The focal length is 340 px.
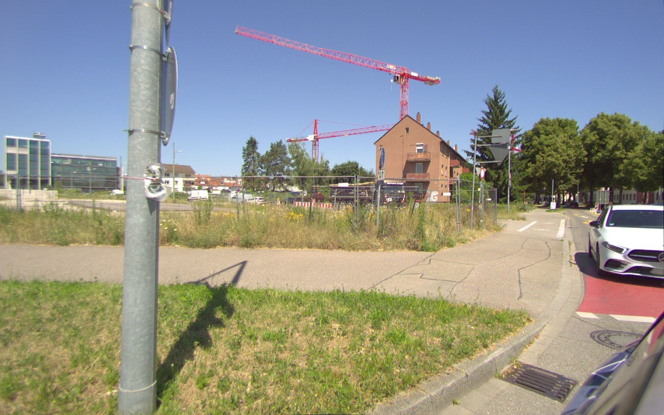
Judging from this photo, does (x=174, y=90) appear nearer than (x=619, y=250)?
Yes

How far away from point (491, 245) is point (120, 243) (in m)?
10.7

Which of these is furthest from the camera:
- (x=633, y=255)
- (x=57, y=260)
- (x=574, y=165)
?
(x=574, y=165)

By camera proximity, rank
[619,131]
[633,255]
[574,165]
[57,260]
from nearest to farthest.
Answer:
[633,255] < [57,260] < [619,131] < [574,165]

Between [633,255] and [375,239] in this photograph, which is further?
[375,239]

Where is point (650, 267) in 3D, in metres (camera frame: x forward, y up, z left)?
(6.33, -1.14, -5.96)

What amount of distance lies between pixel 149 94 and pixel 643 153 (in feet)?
202

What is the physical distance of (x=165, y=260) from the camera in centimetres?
753

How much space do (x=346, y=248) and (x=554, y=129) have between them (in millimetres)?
75105

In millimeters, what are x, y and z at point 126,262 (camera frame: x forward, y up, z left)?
(7314, -1205, 4294)

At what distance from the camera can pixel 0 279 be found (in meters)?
5.33

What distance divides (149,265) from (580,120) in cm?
8446

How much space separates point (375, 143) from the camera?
5181 cm

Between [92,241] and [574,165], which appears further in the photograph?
[574,165]

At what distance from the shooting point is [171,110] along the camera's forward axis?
212 cm

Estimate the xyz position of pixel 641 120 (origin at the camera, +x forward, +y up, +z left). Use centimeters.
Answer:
(6013, 1395, -5491)

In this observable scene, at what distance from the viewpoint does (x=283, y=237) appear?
9.52m

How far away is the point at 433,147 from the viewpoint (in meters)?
48.0

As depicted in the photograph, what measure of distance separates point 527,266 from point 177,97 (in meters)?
8.00

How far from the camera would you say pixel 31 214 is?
10.3 m

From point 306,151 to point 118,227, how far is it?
64.6 metres

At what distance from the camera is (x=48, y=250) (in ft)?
27.5

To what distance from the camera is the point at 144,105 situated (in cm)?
205
